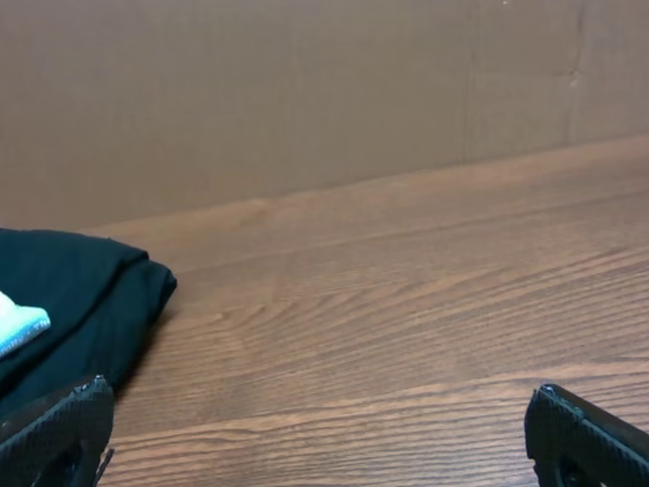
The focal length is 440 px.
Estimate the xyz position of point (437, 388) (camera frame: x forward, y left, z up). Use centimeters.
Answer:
(29.2, -7.5, -9.7)

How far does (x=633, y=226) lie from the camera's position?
1.372ft

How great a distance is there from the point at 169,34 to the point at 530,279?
0.47 m

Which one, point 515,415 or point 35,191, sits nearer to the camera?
point 515,415

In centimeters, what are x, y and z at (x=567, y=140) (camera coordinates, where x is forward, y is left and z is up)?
(61.3, -34.0, 14.5)

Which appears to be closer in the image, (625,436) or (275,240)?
(625,436)

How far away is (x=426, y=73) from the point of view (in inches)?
21.85

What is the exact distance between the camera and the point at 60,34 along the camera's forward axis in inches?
19.62

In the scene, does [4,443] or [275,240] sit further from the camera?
[275,240]

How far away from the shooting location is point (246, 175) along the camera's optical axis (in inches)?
23.56

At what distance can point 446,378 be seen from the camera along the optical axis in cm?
29.8

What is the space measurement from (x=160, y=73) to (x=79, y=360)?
36.9 centimetres

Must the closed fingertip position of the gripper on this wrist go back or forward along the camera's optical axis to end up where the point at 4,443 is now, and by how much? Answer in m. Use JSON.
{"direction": "back", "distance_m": 0.031}

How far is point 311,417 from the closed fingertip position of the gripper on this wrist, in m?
0.21

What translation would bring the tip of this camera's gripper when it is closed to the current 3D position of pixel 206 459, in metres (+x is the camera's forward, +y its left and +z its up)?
(0.176, 0.072, -0.100)

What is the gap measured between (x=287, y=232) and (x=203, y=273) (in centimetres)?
10.9

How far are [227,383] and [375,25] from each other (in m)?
0.44

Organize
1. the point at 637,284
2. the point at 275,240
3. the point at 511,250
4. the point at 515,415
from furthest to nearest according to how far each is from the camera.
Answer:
the point at 275,240
the point at 511,250
the point at 637,284
the point at 515,415

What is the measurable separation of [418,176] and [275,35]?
254 millimetres

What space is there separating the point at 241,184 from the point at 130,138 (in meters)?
0.15

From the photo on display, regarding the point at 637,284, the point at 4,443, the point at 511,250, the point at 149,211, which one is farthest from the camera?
the point at 149,211

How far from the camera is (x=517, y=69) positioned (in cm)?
56.2

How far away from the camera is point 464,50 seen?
54.6 centimetres

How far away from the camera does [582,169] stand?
54.0 centimetres

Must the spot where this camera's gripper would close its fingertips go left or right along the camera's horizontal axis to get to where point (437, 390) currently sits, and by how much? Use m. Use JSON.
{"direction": "right", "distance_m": 0.076}

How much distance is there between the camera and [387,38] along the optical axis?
53.1 cm

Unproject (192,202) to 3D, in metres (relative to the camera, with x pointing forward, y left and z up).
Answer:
(0.611, 0.184, 0.057)
